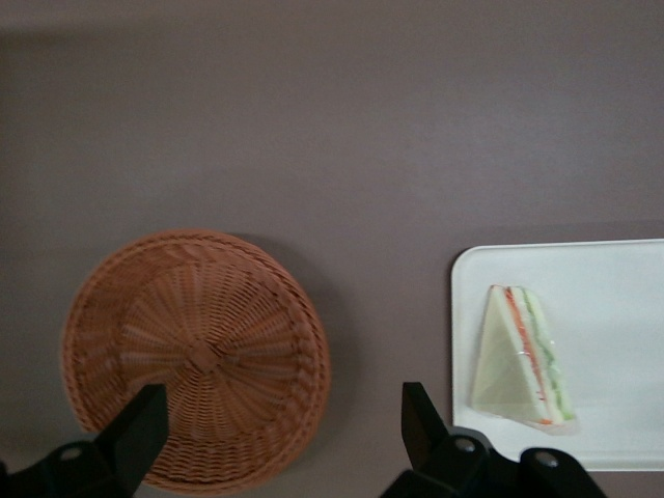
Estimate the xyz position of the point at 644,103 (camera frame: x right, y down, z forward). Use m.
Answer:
(0.330, -0.161, 0.426)

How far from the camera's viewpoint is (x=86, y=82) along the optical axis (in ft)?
1.505

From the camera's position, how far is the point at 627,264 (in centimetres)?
44.2

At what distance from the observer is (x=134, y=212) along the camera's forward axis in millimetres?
469

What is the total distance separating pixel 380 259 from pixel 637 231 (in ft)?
0.930

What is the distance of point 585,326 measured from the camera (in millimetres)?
451

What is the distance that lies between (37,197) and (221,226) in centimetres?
22.5

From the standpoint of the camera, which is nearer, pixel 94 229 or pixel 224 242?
pixel 224 242

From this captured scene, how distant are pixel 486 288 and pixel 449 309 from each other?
0.047 metres

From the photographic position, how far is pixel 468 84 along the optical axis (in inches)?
17.12

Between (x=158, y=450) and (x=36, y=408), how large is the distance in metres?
0.493

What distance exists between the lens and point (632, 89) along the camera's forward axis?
42.6 centimetres

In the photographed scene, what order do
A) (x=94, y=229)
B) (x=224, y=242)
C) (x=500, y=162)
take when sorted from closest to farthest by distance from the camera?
(x=224, y=242), (x=500, y=162), (x=94, y=229)

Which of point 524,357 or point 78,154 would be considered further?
point 78,154

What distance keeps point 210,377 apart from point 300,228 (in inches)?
7.93

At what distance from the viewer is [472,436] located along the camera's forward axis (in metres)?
0.108

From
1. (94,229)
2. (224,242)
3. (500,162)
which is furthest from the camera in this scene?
(94,229)

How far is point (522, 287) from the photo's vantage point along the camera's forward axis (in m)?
0.450

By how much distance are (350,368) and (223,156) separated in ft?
0.938

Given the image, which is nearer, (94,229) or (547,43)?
(547,43)

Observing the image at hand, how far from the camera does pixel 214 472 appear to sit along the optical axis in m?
0.448

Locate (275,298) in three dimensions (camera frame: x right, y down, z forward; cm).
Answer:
(-6.7, 5.0, 45.8)

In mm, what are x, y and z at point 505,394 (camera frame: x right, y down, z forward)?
(180, 148, 422)
